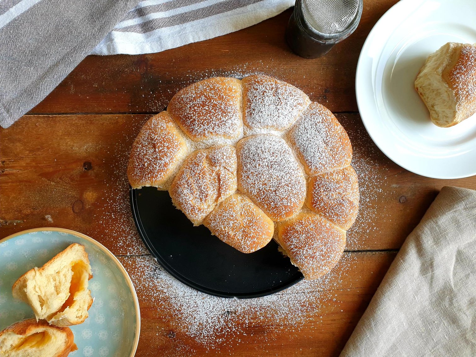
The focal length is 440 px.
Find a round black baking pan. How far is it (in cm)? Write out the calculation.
Position in the image: (206, 252)
Edge pixels: (133, 214), (280, 290)
Size in the image = sqrt((280 - 133)^2 + (290 - 214)^2) = 165 px
Real size ≈ 19.0 cm
Distance = focal length * real size / size in the image = 440 * 19.0 / 165 = 50.7 cm
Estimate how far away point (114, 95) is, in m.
0.512
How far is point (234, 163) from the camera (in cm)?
44.1
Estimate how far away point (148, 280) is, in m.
0.511
